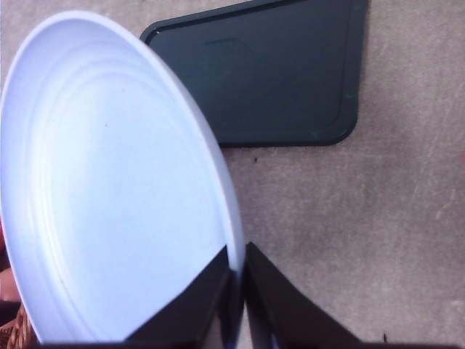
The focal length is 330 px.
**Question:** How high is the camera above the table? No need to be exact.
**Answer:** 0.25 meters

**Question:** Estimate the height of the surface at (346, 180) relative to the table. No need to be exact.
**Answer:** 0.00 meters

